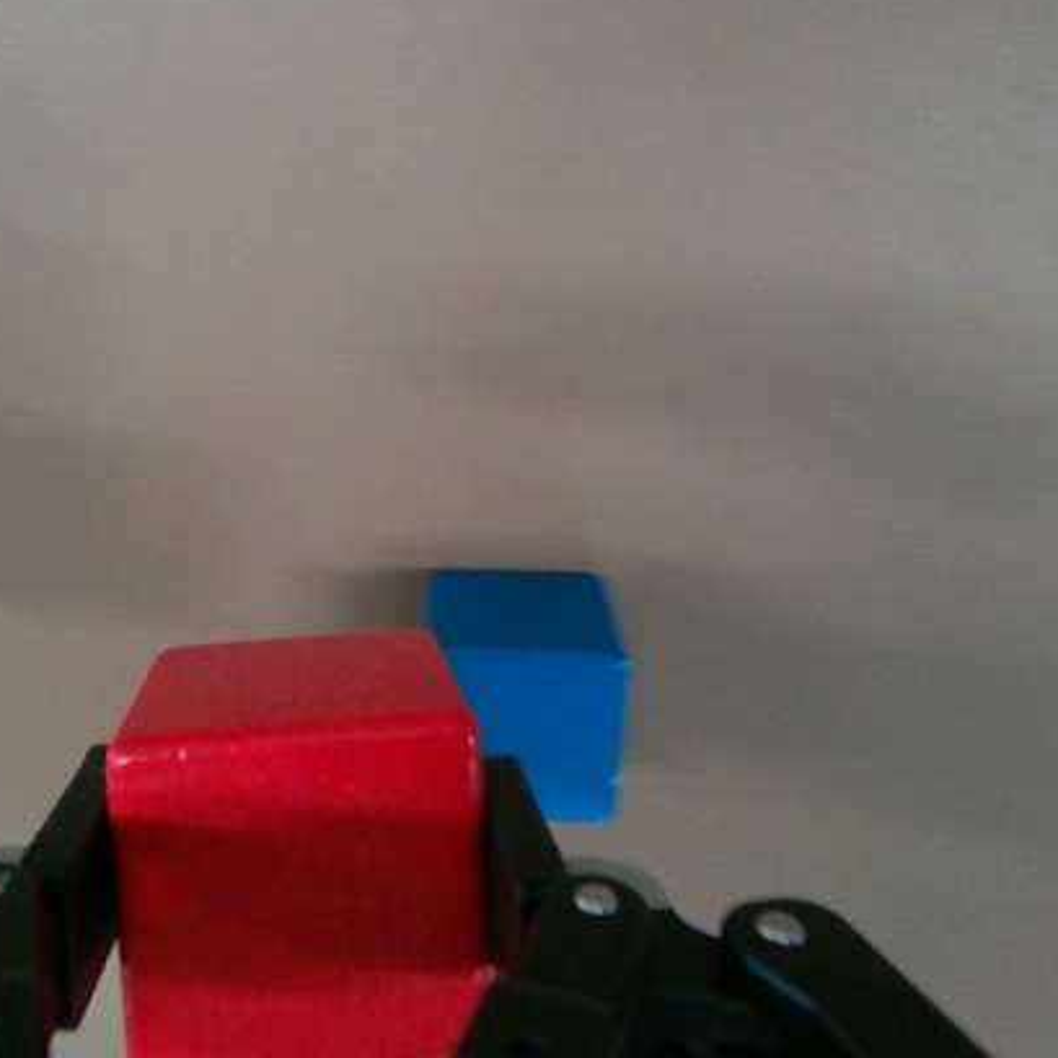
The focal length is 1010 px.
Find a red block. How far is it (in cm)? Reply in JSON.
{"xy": [298, 779], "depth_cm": 13.3}
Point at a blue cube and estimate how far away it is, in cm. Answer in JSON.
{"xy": [534, 642], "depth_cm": 24.5}
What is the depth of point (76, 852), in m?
0.129
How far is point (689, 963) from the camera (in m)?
0.109
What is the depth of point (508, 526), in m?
0.281
